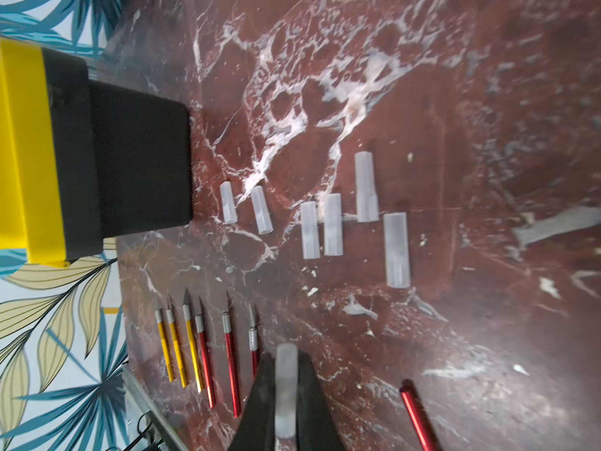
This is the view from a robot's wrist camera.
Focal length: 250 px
In terms of distance from the camera, by what margin does the spot at pixel (171, 257) exceed the spot at pixel (325, 382)?
A) 25 centimeters
B) 18 centimeters
C) 12 centimeters
D) 36 centimeters
B
Depth to the spot at pixel (568, 113), please.
A) 33 centimeters
B) 11 centimeters
C) 19 centimeters
B
Find the real distance, not the image one, between the spot at pixel (325, 382) and the spot at pixel (523, 149).
A) 12 centimeters
B) 49 centimeters
C) 19 centimeters
D) 31 centimeters
C
In this picture, how far from the camera is the spot at pixel (381, 40)?
A) 15 centimeters
B) 8 centimeters
A
Quick check: how far is the spot at pixel (49, 221) from the spot at pixel (171, 257)?
A) 5 centimeters
B) 19 centimeters
C) 10 centimeters
D) 3 centimeters
B
